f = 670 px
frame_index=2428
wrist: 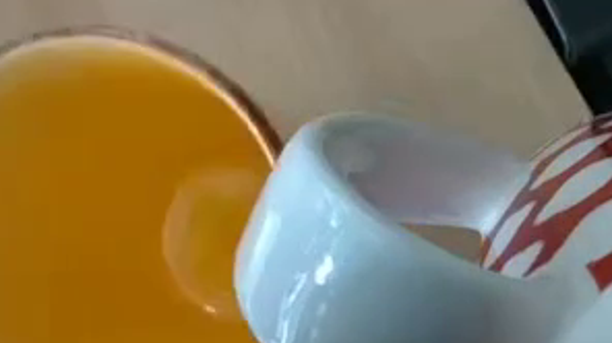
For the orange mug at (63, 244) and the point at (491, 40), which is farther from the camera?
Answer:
The point at (491, 40).
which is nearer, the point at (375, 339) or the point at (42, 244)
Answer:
The point at (375, 339).
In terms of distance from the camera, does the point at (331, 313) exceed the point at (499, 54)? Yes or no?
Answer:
No.
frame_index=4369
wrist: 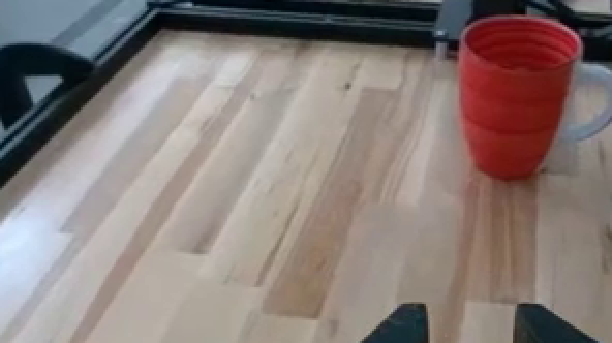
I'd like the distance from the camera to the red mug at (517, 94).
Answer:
Roughly 17.5 inches.
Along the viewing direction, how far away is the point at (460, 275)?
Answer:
Roughly 17.0 inches.
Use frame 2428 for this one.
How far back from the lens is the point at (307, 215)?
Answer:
Roughly 3.0 inches.
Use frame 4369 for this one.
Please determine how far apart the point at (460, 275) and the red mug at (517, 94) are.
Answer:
Roughly 5.1 inches.
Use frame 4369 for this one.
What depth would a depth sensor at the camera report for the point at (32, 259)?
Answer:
Roughly 19.2 inches.
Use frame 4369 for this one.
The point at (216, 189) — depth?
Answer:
Roughly 21.1 inches.
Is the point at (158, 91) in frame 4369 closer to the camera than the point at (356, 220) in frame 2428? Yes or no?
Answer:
No.
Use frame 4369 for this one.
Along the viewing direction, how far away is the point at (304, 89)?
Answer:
Roughly 25.5 inches.
